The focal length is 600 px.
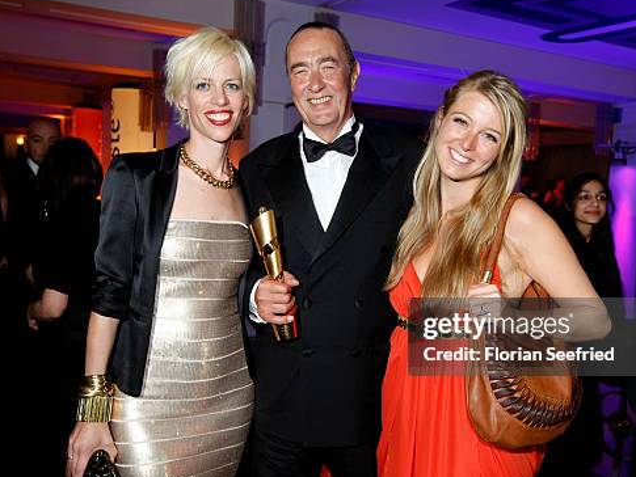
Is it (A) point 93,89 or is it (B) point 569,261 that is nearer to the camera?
(B) point 569,261

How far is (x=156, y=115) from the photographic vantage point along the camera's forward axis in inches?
327

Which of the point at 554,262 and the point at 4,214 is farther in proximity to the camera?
the point at 4,214

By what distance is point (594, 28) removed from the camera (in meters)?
7.70

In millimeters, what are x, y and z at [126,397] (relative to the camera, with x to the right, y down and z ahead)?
(-610, 509, 1935)

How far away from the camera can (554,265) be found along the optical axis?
183cm

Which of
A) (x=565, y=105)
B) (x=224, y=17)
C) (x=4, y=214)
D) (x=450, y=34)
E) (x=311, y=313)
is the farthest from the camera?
(x=565, y=105)

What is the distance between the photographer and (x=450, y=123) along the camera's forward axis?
204cm

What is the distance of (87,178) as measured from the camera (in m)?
3.66

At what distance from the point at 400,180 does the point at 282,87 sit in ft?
16.6

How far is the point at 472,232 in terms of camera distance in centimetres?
195

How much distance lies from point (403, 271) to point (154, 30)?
18.4 ft

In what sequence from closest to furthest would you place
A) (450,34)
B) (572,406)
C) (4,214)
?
(572,406)
(4,214)
(450,34)

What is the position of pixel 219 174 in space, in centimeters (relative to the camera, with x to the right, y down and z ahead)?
(-34, -22, 212)

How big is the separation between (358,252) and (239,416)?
71cm

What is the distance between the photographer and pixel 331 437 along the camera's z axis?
210cm

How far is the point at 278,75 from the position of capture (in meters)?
6.97

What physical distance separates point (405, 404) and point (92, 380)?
1011mm

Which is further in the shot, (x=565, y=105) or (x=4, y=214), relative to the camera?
(x=565, y=105)

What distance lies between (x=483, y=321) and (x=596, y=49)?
335 inches

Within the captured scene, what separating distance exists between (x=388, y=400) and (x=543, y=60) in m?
8.51

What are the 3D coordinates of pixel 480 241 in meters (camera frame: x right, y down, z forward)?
(0.52, 0.01, 1.91)

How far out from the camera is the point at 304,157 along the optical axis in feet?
7.66
